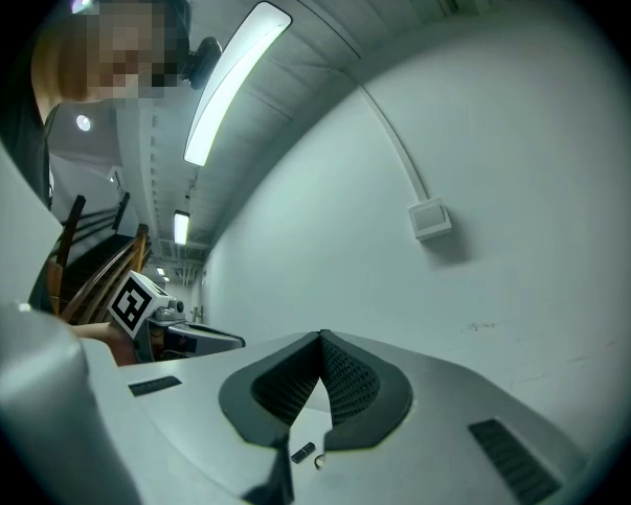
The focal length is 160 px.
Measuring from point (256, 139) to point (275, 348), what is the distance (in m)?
1.732

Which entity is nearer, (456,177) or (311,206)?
(456,177)

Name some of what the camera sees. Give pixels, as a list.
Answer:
- small dark stick [301, 452]

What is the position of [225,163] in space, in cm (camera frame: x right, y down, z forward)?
(-99.1, -98.4, 147.9)

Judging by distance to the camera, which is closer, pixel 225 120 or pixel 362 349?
pixel 362 349

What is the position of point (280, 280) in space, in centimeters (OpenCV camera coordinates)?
(-17.9, 14.7, 80.1)

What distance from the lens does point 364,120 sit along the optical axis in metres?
0.551

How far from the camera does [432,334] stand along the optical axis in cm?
30.1

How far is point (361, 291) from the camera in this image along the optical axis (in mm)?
467

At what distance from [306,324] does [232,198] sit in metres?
2.134

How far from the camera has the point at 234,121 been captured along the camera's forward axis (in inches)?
41.59

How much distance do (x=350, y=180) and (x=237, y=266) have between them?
126.4 centimetres

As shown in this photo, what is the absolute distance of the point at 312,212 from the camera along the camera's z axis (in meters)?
0.702

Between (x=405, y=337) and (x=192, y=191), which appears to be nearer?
(x=405, y=337)

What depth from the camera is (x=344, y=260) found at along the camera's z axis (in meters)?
0.532

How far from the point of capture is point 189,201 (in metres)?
1.932

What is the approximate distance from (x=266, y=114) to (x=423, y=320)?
1661 millimetres

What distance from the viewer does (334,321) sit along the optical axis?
521 millimetres
